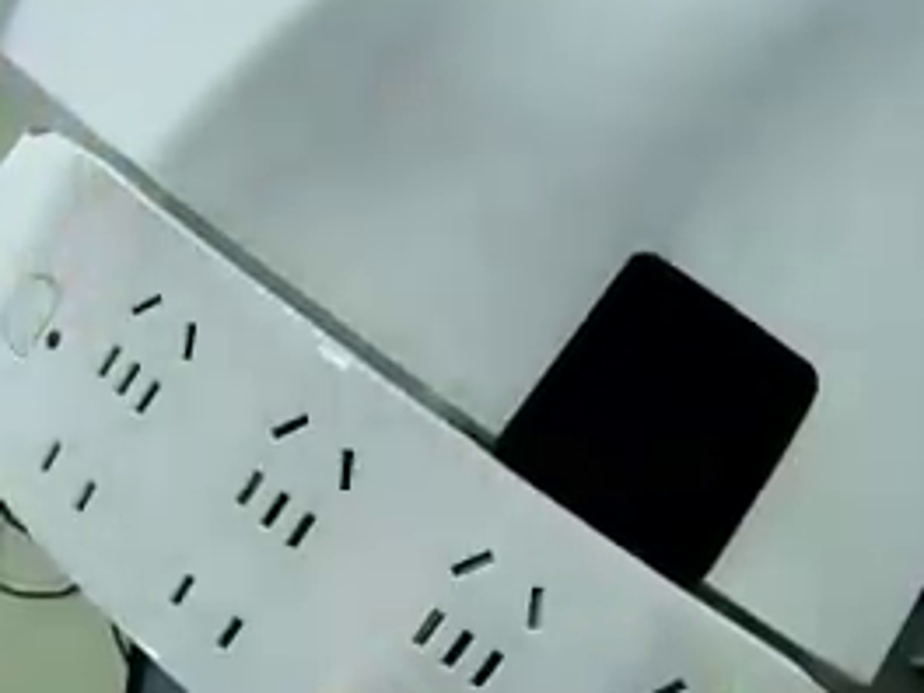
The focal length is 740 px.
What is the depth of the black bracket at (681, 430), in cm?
15.4
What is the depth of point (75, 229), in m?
0.139
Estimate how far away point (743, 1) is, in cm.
17.8
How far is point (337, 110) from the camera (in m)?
0.163
